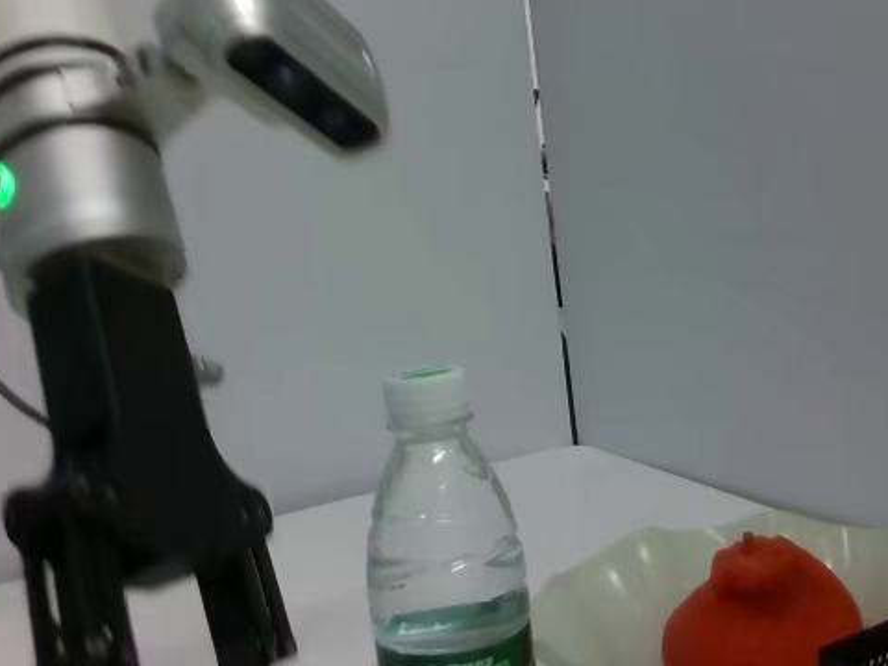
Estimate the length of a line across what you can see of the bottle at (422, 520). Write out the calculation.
Actual span ~ 5.2 cm
Edges: (373, 524), (511, 514)
Span in pixels = sqrt((511 - 373)**2 + (524 - 514)**2) = 138 px
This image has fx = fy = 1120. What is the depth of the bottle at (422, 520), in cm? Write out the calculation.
Depth = focal length * actual span / span in pixels = 1120 * 5.2 / 138 = 42.2 cm
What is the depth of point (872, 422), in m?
0.691
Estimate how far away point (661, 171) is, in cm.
84.7
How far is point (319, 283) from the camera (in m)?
0.914
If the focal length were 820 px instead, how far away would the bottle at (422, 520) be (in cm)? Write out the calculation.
Depth = focal length * actual span / span in pixels = 820 * 5.2 / 138 = 30.9 cm
